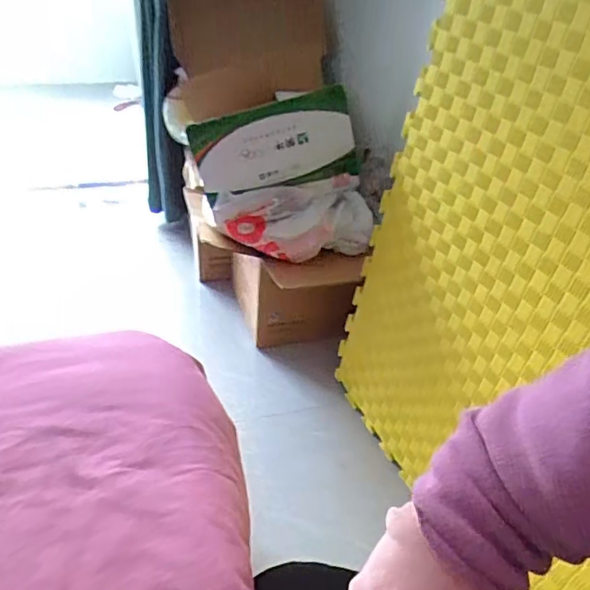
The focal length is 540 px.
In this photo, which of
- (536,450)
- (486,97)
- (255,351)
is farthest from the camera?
(255,351)

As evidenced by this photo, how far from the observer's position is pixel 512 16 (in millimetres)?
760

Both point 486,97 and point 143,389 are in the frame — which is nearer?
point 143,389

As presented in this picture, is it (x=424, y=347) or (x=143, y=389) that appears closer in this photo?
(x=143, y=389)

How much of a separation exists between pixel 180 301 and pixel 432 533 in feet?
4.282

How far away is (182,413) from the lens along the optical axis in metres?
0.602

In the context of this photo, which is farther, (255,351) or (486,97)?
(255,351)

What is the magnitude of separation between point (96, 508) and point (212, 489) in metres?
0.107

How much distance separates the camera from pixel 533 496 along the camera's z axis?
0.293 m

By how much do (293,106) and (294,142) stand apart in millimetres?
82

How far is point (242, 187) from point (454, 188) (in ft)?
1.494

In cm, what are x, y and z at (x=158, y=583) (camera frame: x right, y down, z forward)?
(-11.1, 23.5, 43.7)

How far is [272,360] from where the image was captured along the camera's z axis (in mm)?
1385

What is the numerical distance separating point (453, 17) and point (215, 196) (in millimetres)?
570

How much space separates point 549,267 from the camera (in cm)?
75.0

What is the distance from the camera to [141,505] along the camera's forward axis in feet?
1.612

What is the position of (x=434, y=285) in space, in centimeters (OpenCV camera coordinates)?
(25.3, -1.8, 97.0)

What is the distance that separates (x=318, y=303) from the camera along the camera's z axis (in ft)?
4.456

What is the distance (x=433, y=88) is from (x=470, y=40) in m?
0.097

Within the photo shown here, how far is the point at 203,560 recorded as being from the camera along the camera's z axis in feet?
1.480

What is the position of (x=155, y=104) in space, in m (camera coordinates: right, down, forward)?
(-0.410, -0.560, 1.573)

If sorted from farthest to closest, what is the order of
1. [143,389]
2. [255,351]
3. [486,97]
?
1. [255,351]
2. [486,97]
3. [143,389]

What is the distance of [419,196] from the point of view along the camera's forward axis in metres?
0.985
